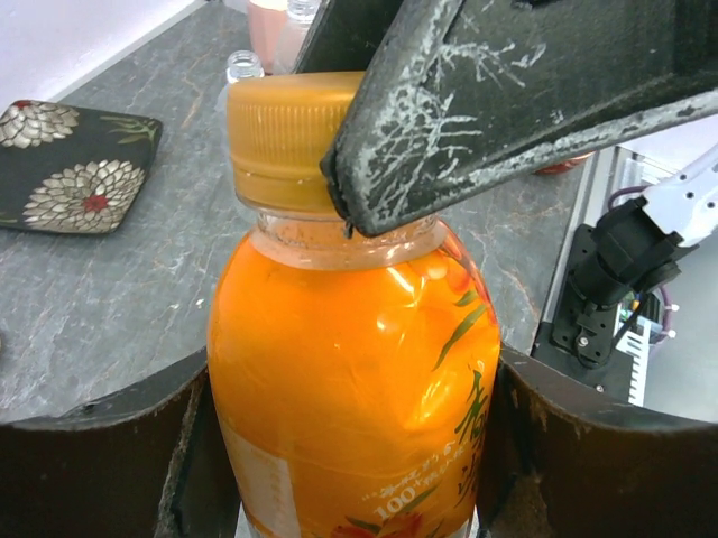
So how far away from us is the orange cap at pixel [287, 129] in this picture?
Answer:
approximately 6.2 cm
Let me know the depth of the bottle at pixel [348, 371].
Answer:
approximately 7.1 cm
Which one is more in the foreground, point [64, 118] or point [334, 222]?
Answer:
point [334, 222]
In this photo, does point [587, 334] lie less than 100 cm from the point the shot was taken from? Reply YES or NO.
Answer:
YES
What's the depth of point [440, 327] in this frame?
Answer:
approximately 7.7 cm
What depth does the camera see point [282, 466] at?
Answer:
approximately 8.3 cm
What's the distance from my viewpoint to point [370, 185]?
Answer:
approximately 5.8 cm
